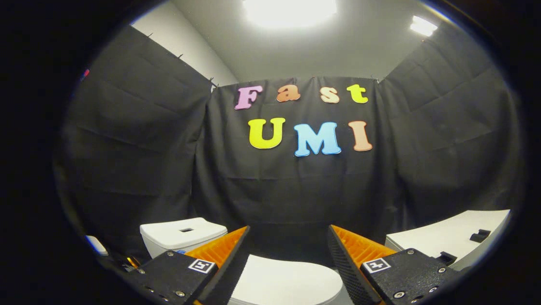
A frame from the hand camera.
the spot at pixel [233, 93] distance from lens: 1.54 metres
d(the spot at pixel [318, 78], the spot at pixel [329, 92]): 0.26 metres
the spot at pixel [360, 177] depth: 1.05 metres
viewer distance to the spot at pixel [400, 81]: 0.98 metres
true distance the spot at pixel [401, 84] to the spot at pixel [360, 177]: 1.12 metres
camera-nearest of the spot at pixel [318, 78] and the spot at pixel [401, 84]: the spot at pixel [401, 84]
